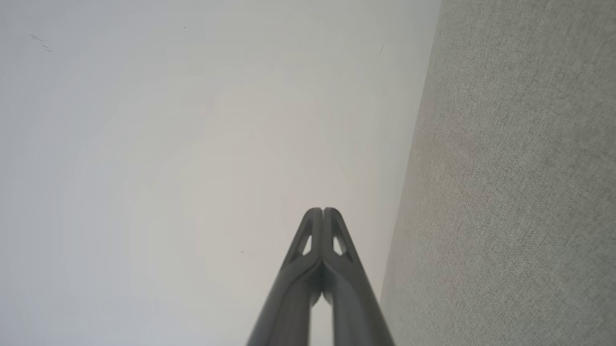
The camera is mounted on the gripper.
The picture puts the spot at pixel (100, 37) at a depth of 463mm.
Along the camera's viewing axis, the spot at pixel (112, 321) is 778mm out.
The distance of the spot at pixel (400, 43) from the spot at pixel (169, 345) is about 951mm.
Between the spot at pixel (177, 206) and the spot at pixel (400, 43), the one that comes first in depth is the spot at pixel (400, 43).
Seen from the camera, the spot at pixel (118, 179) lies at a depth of 589mm.
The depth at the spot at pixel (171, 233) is 658mm.
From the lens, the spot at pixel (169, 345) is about 833mm away.
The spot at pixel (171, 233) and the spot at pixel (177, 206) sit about 72mm from each other.
